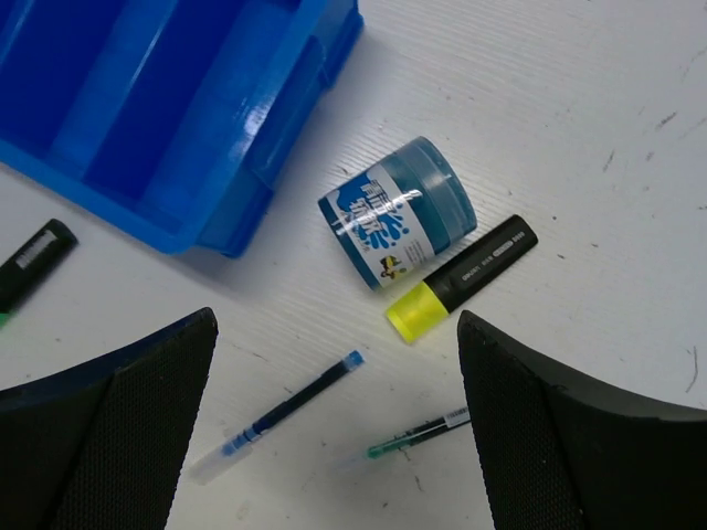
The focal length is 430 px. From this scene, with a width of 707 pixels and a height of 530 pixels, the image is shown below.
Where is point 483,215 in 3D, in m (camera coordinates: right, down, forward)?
(0.084, -0.036, 0.282)

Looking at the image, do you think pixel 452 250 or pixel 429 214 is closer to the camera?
pixel 429 214

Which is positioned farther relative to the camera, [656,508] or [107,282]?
[107,282]

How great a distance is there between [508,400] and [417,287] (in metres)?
0.173

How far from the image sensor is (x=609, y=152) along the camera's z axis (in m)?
0.275

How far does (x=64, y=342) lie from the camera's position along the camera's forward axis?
309 millimetres

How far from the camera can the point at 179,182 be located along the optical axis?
11.89 inches

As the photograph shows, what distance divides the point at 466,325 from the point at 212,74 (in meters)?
0.265

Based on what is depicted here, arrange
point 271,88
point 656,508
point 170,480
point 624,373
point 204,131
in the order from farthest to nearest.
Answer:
1. point 204,131
2. point 624,373
3. point 271,88
4. point 170,480
5. point 656,508

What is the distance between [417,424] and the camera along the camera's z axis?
27.9cm

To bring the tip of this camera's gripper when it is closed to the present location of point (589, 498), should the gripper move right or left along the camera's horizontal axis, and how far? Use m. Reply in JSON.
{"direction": "right", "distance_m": 0.043}

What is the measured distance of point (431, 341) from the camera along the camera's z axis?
28.1 cm

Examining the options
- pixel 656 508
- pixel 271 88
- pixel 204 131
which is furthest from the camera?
pixel 204 131

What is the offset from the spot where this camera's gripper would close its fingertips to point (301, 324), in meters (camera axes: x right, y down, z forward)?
(-0.029, 0.019, 0.142)

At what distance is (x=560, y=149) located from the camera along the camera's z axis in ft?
0.913

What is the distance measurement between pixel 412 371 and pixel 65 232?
26.3 cm

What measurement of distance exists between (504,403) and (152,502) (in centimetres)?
8.8

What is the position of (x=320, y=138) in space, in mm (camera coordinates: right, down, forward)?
(-23, -91, 297)

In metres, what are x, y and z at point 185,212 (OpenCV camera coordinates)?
(-0.117, -0.041, 0.300)

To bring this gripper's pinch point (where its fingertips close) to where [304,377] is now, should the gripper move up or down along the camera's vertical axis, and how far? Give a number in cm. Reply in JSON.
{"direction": "down", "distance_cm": 5.4}

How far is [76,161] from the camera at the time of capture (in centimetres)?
30.9

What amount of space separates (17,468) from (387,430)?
24.1 cm

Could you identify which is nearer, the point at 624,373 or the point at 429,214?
the point at 429,214

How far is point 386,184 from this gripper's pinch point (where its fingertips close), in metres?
0.103

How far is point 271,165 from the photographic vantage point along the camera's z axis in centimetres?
27.2

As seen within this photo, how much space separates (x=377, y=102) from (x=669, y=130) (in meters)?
0.188

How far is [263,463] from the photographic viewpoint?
289 mm
